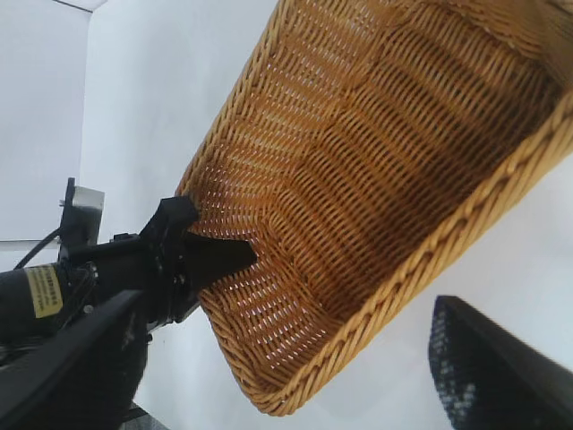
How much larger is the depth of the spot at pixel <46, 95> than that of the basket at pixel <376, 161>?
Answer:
41.6 cm
